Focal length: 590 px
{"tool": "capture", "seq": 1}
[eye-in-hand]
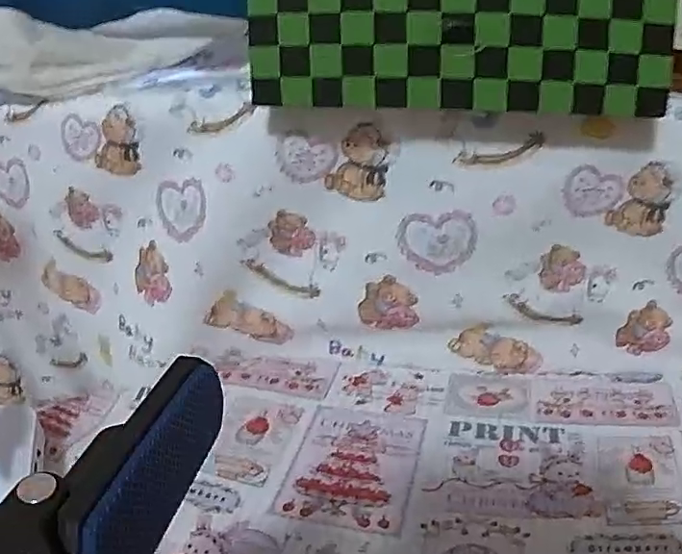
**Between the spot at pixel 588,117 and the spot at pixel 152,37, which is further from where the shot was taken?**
The spot at pixel 152,37

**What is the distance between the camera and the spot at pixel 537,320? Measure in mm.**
Approx. 284 mm

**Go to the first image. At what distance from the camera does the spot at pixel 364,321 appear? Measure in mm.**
Approx. 302 mm

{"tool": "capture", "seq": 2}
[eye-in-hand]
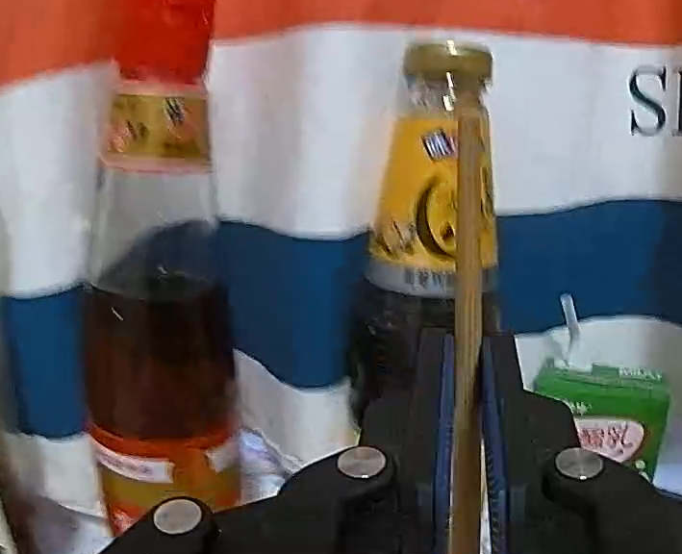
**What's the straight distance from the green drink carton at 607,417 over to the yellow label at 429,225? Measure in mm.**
Approx. 129 mm

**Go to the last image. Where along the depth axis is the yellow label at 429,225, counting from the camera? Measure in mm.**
Approx. 200 mm

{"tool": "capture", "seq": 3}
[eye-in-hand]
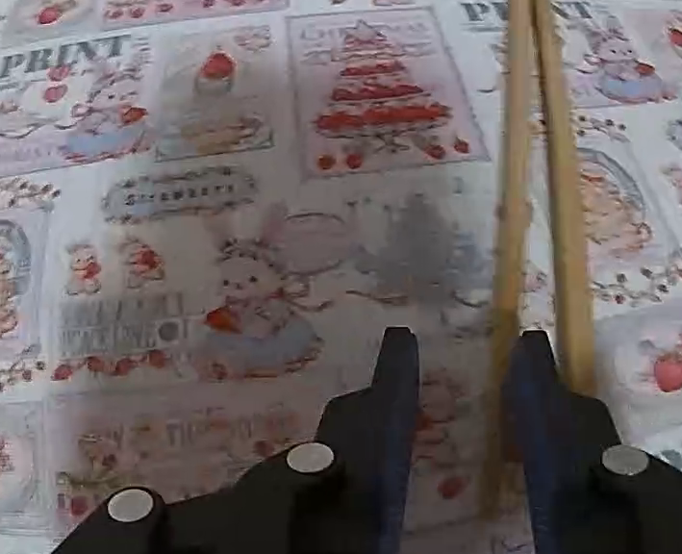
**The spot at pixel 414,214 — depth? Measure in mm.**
Approx. 155 mm

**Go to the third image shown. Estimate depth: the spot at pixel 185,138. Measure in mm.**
Approx. 168 mm

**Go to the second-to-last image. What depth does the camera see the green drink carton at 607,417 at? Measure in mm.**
Approx. 245 mm

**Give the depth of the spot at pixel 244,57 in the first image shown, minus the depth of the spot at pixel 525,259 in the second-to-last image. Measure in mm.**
57 mm

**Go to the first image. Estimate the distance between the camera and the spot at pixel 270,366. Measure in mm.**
Approx. 321 mm

